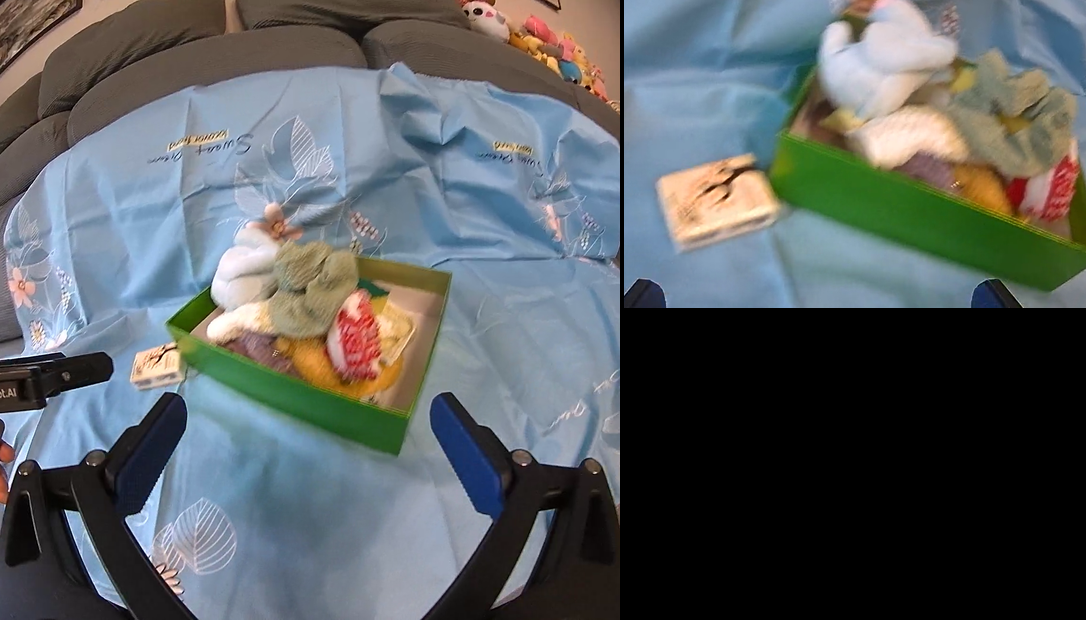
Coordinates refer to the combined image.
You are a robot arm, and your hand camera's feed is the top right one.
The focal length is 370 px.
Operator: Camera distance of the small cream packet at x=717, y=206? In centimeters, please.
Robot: ~23.7 centimeters.
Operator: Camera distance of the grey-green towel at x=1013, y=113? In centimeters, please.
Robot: ~23.3 centimeters.
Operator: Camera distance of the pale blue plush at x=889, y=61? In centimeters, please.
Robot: ~24.6 centimeters.
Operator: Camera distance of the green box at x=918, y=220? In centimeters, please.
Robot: ~24.6 centimeters.
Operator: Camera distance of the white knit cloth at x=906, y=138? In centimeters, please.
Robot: ~23.9 centimeters.
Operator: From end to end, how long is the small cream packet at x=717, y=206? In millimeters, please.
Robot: ~77 millimeters.
